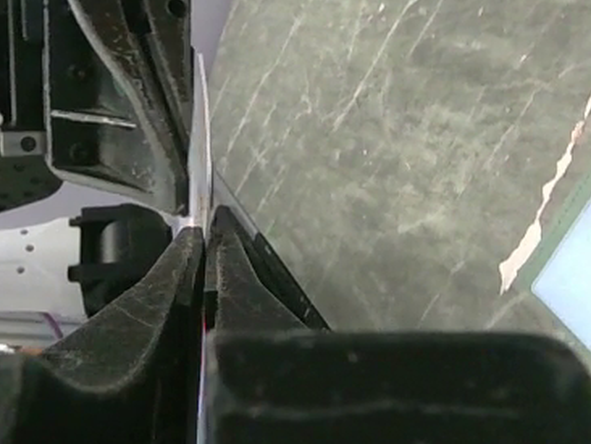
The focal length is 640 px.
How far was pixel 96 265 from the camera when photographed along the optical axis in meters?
0.459

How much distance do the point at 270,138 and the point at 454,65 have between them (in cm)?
23.3

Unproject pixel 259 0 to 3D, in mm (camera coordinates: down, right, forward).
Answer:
(-227, -37, 635)

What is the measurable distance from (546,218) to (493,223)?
0.032 metres

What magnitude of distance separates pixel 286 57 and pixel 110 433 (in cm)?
53.6

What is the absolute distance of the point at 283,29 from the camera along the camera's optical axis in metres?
0.574

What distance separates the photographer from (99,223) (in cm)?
47.9

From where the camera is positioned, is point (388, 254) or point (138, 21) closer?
point (138, 21)

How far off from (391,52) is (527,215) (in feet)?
0.529

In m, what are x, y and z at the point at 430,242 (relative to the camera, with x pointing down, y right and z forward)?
(0.011, 0.075, 0.369)

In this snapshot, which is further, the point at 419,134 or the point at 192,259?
the point at 419,134

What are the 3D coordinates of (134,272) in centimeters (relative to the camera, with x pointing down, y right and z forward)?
(3.7, -11.9, 46.6)

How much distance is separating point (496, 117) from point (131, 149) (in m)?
0.206

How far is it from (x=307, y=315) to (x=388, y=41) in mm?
202

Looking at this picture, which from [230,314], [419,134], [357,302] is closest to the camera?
[230,314]

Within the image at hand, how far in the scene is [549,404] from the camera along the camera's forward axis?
3.4cm

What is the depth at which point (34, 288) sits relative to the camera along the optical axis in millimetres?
451

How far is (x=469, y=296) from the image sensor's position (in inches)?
13.32

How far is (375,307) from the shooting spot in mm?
407

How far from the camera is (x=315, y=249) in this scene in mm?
477

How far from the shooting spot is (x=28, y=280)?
1.472 ft

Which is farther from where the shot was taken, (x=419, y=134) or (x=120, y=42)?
(x=419, y=134)

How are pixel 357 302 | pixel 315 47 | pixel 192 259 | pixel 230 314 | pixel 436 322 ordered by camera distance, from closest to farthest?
pixel 230 314 → pixel 192 259 → pixel 436 322 → pixel 357 302 → pixel 315 47
